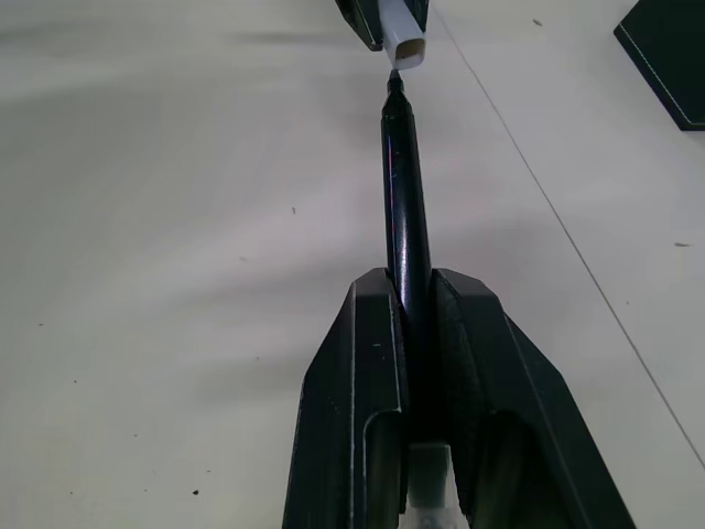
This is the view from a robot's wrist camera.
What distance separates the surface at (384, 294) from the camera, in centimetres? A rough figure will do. 8 centimetres
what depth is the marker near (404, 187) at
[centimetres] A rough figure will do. 10 centimetres
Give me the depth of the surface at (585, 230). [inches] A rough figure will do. 10 inches
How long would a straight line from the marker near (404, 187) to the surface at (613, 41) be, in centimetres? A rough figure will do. 38 centimetres
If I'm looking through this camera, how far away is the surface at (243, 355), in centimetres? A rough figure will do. 18 centimetres
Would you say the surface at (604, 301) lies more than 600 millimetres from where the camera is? No
